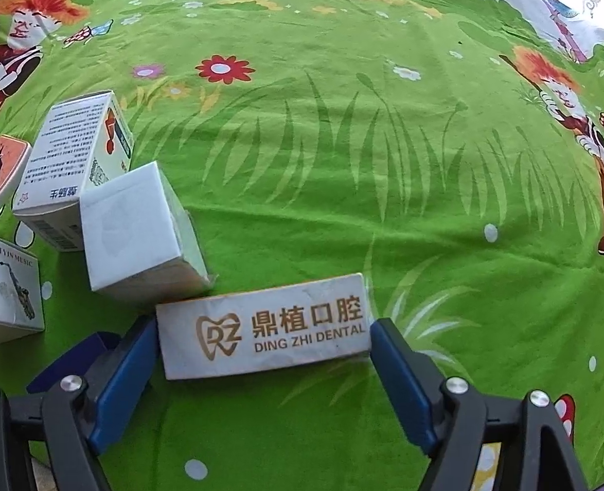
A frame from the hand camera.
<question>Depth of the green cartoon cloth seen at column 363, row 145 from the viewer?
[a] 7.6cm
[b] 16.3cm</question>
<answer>b</answer>
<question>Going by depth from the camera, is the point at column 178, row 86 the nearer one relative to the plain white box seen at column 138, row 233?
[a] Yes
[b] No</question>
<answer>b</answer>
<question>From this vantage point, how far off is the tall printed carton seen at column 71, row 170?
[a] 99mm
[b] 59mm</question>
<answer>a</answer>
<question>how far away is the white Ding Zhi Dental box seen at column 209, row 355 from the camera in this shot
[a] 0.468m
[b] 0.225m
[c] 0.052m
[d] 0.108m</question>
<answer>d</answer>
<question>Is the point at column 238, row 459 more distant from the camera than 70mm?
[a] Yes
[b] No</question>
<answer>a</answer>
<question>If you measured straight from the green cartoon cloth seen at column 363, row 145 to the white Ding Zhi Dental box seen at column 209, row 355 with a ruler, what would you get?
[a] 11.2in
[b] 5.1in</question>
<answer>b</answer>
